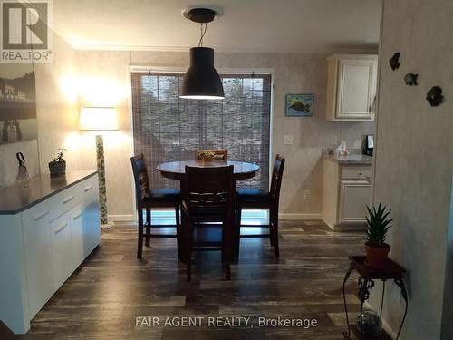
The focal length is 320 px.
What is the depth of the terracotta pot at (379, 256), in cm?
184.0
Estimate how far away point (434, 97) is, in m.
1.568
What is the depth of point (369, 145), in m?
4.418
